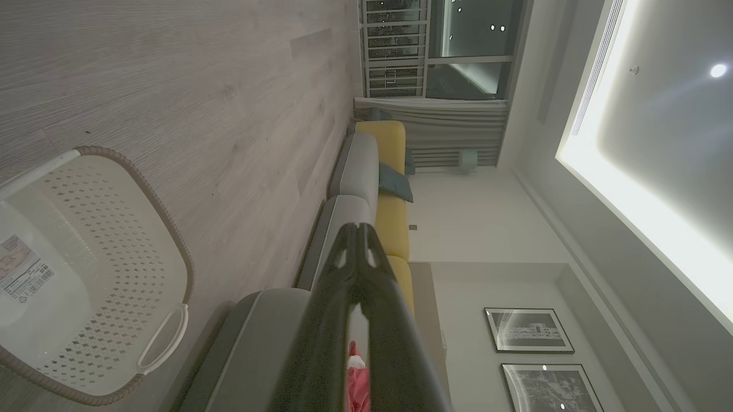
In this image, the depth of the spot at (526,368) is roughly 2.37 m.
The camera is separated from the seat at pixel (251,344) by 0.68 m.
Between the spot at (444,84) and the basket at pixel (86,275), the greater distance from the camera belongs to the spot at (444,84).
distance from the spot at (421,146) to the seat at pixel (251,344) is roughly 4.09 m
